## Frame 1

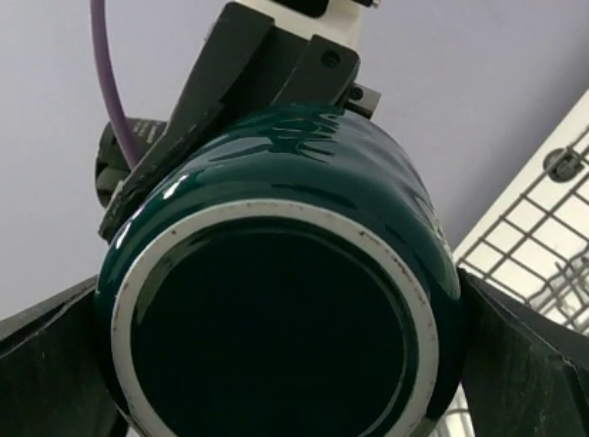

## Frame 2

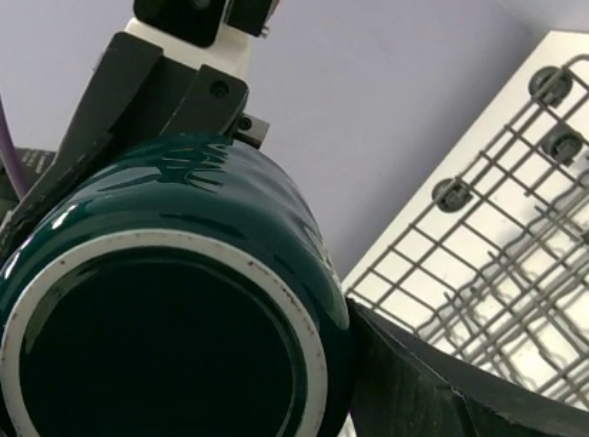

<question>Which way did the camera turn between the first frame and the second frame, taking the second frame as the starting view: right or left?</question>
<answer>Left</answer>
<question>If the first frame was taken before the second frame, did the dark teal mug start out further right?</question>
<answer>Yes</answer>
